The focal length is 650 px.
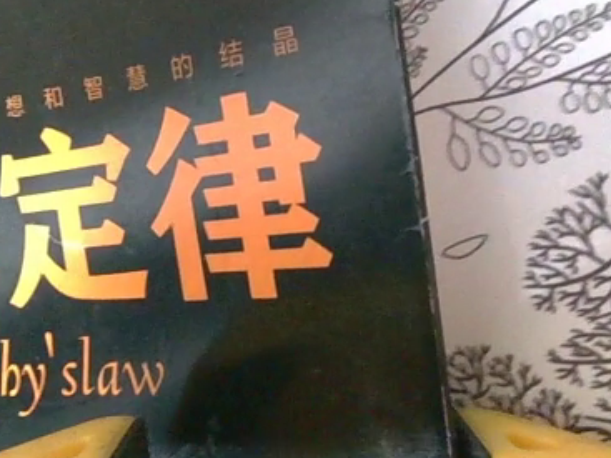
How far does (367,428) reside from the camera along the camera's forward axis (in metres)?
0.087

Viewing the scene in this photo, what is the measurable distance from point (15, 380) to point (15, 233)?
0.025 metres

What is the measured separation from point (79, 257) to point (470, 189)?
0.197 ft

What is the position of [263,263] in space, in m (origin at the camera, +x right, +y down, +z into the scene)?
(-0.006, 0.005, 0.089)

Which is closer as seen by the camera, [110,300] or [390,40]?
[390,40]

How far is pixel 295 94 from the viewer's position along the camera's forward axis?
3.30 inches

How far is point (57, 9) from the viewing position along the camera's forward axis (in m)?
0.097

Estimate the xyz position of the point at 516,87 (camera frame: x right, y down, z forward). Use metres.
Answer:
(0.027, -0.018, 0.083)

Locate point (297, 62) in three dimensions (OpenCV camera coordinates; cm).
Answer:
(-0.1, -2.2, 8.3)

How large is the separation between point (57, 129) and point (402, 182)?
55mm

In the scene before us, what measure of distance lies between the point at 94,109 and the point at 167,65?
0.015 metres

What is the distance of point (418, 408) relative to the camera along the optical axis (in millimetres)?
84

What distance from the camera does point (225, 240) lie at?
9.1cm

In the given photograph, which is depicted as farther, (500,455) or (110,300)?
(110,300)

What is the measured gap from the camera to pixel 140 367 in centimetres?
10.0

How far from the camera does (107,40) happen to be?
9.4cm

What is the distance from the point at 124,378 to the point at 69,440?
2.0 cm

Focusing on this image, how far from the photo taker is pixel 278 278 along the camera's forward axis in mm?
89

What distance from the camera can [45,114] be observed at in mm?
100

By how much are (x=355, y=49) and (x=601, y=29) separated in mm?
30
